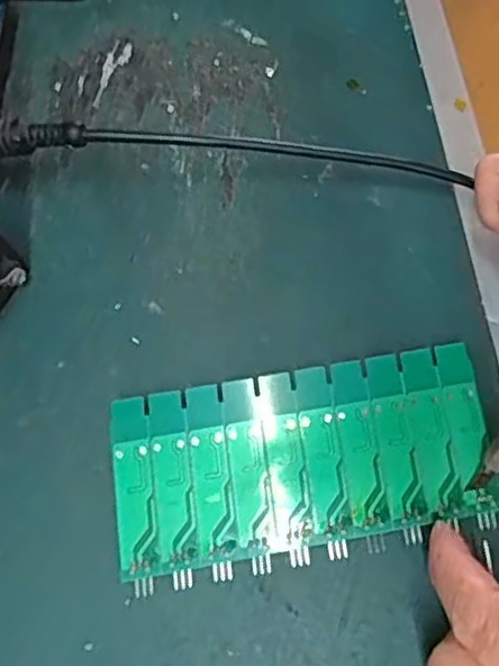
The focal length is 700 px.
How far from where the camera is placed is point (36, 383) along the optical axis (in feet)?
0.984

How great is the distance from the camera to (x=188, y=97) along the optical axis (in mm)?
337

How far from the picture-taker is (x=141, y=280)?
0.309 meters

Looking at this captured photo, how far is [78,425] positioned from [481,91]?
122.6 cm

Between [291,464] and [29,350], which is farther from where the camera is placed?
[29,350]

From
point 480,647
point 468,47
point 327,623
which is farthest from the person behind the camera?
point 468,47

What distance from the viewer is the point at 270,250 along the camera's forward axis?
1.015ft

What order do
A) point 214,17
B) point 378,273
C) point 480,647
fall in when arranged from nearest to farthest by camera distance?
point 480,647, point 378,273, point 214,17

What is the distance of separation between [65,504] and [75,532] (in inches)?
0.44

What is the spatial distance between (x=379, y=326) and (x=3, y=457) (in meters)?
0.156

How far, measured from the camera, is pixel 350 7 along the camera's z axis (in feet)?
1.134

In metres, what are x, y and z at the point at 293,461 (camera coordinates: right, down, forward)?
(0.017, 0.047, 0.271)

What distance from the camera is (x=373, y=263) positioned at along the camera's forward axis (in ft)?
1.000

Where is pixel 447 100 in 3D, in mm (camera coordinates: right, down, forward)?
(94, -111, 317)

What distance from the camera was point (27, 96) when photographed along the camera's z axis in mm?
346

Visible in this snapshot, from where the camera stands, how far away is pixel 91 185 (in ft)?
1.067

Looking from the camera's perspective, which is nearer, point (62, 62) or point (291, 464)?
point (291, 464)

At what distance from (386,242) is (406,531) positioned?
0.120m

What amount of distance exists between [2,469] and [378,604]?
0.150 metres

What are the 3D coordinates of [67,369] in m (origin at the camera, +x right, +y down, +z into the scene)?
(-0.073, 0.014, 0.301)

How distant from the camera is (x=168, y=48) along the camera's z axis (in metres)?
0.347

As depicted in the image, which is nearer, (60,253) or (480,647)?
(480,647)
